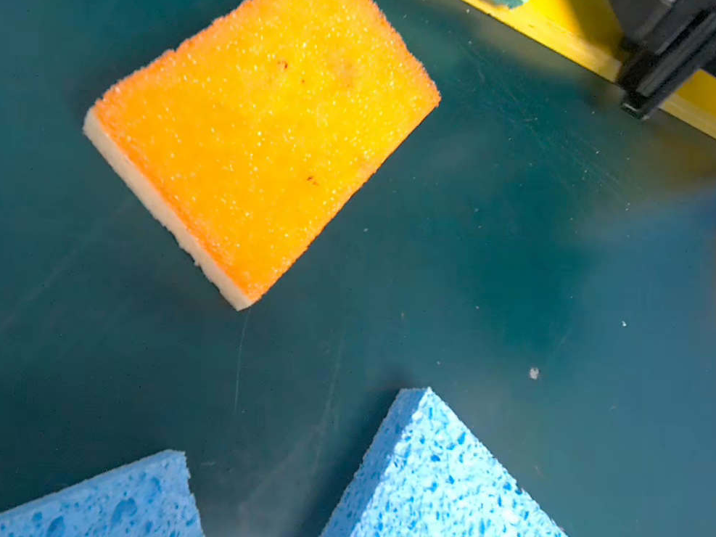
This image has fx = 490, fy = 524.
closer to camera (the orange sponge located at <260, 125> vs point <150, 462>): Point <150, 462>
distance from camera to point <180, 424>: 14 centimeters
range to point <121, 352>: 13 centimeters
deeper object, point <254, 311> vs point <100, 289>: Point <254, 311>
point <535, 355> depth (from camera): 23 centimeters
